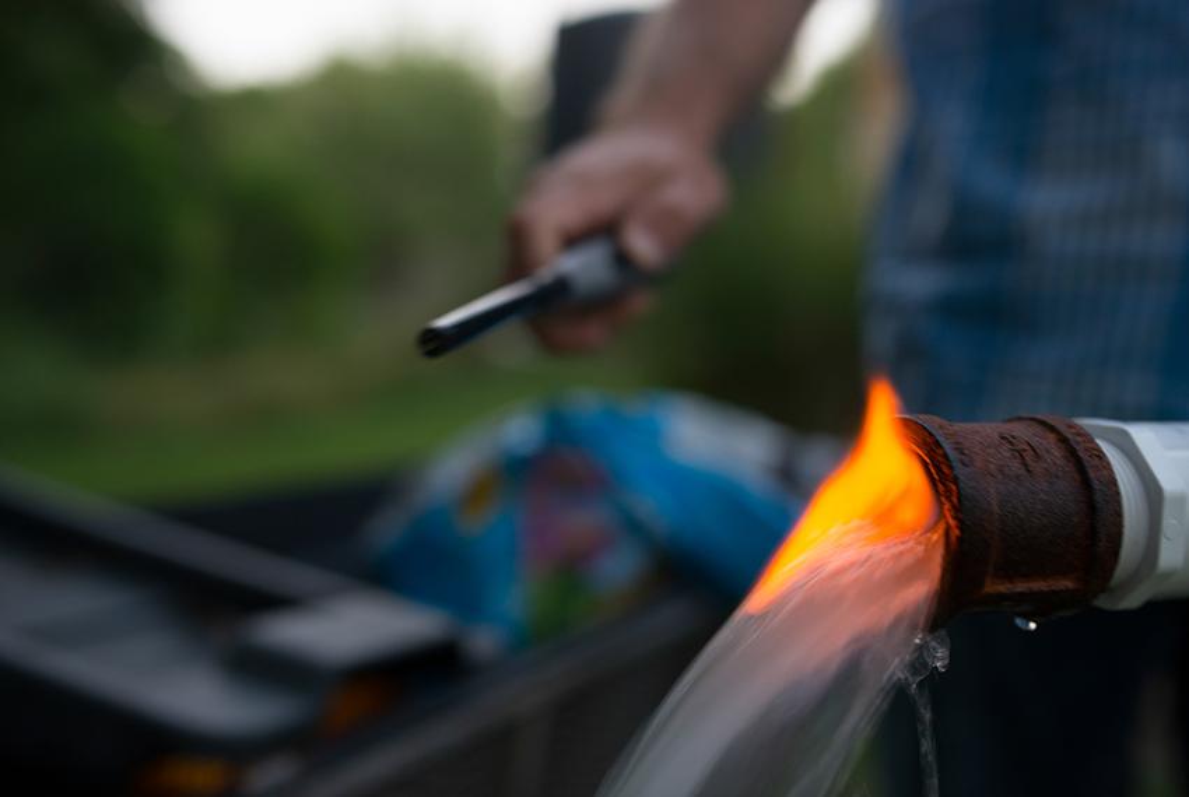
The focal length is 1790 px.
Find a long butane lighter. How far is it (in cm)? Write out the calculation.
Pixel: (537, 294)
Edge pixels: (417, 341), (627, 260)
Span in pixels = √((627 − 417)² + (341 − 260)²) = 225 px
True span ≈ 14.0 cm
Distance = focal length × true span ÷ span in pixels = 1790 × 14.0 ÷ 225 = 111.4 cm
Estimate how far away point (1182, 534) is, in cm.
79.8
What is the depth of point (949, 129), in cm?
129.6
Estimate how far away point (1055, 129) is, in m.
1.22
